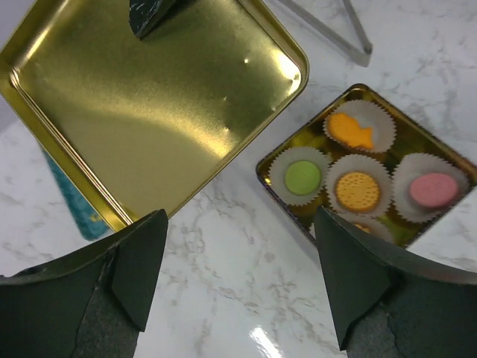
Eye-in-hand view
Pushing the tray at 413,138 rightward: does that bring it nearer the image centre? No.
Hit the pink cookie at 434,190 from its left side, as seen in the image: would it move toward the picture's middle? No.
